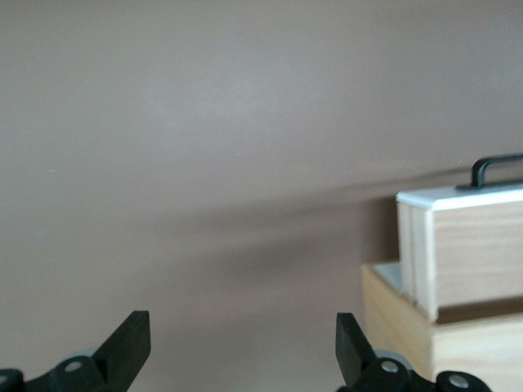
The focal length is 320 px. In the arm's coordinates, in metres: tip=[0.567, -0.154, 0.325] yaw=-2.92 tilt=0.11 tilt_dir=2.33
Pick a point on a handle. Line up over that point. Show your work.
Handle: at (480, 167)
Going straight down, the gripper lands at: (245, 200)
Error right in the image ~ 0.273 m
Error up in the image ~ 0.059 m
Image right, in the arm's axes = (cos(yaw), sin(yaw)) = (cos(-2.92), sin(-2.92)) = (-0.976, -0.220)
Image up, in the arm's axes = (-sin(yaw), cos(yaw)) = (0.220, -0.976)
Move = error right * image right + error up * image up = 0.273 * (-0.976, -0.220) + 0.059 * (0.220, -0.976) = (-0.253, -0.118) m
Goal = tip + move = (0.567, -0.154) + (-0.253, -0.118) = (0.314, -0.272) m
Length of the move = sqrt((-0.253)**2 + (-0.118)**2) = 0.279 m
Lined up before the move (within 0.02 m)? 0.279 >= 0.02, so no
